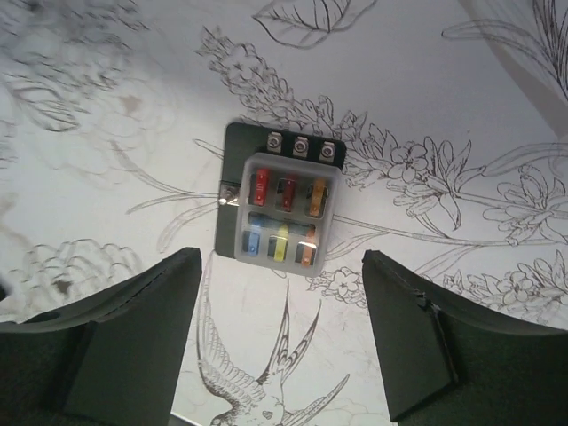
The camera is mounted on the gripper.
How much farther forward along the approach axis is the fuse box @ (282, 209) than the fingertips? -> 3.9cm.
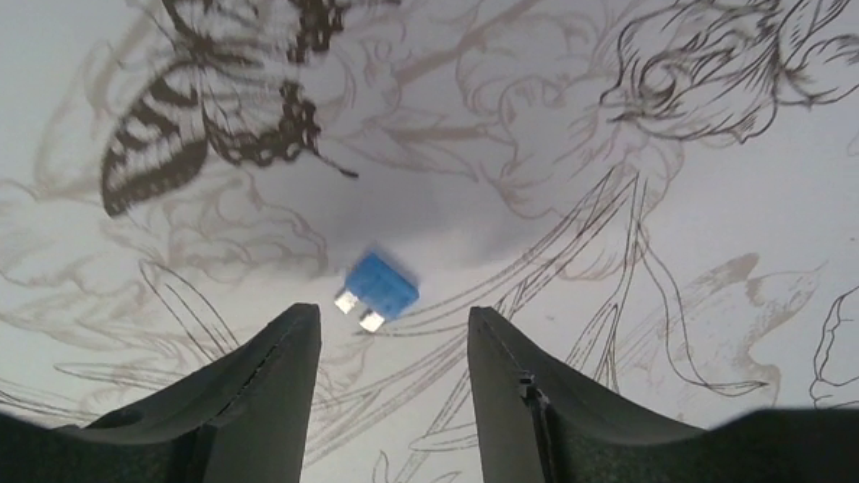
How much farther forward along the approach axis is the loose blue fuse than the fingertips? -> 1.4cm.
